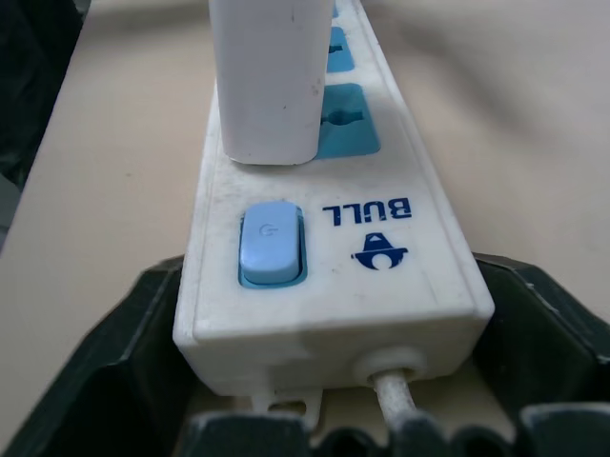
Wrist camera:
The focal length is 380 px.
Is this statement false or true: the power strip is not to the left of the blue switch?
True.
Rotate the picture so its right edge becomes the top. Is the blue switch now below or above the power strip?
Below.
